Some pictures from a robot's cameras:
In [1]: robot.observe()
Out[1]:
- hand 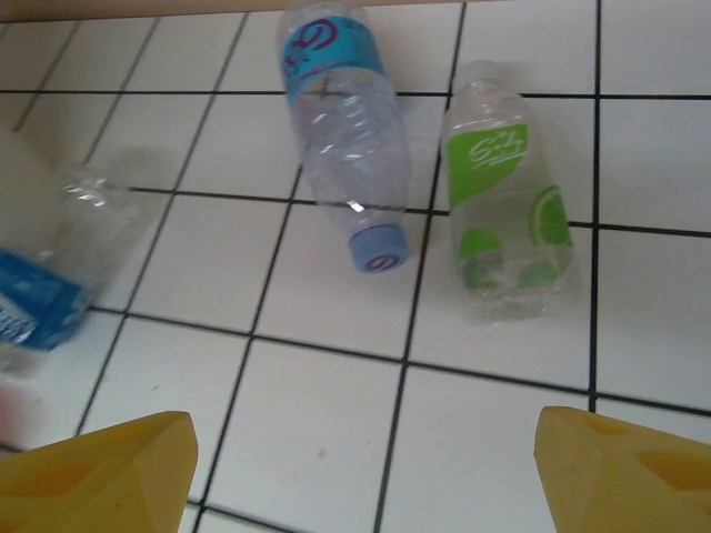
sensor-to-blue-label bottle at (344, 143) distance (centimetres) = 26.5
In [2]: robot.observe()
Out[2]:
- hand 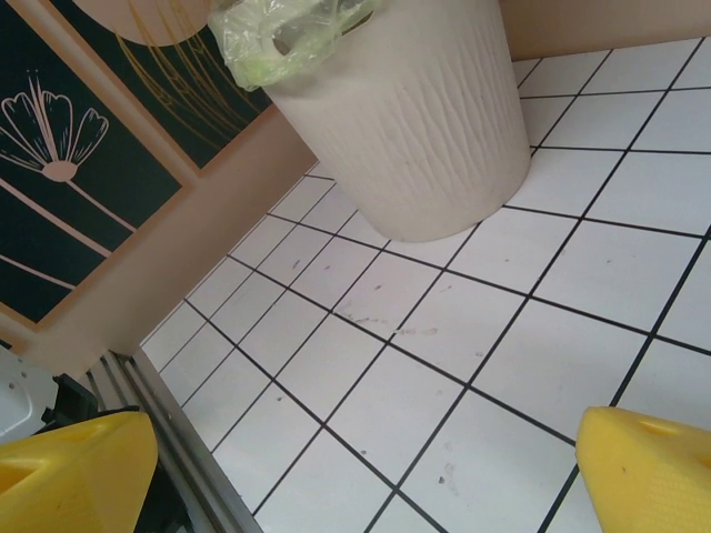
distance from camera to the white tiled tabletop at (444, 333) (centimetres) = 41.2
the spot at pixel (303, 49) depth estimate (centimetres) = 33.7
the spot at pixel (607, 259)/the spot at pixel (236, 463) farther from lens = spot at pixel (236, 463)
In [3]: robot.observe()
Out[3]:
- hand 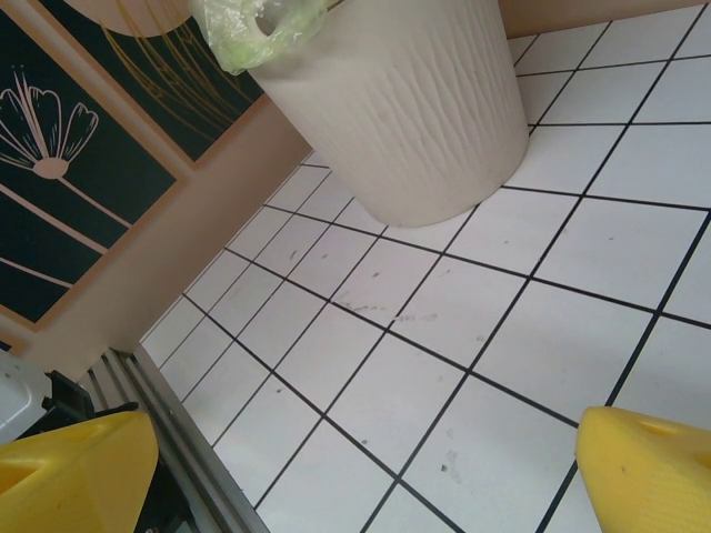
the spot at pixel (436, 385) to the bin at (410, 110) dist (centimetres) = 23.8
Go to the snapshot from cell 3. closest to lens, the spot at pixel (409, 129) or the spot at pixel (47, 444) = spot at pixel (47, 444)
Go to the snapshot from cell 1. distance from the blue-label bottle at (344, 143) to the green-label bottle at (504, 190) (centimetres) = 10.0
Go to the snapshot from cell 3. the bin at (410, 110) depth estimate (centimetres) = 38.4
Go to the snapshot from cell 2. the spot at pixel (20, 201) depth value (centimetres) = 61.2
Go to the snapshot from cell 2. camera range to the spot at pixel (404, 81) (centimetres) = 36.3
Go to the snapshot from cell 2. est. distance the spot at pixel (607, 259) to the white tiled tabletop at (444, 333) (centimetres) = 15.5
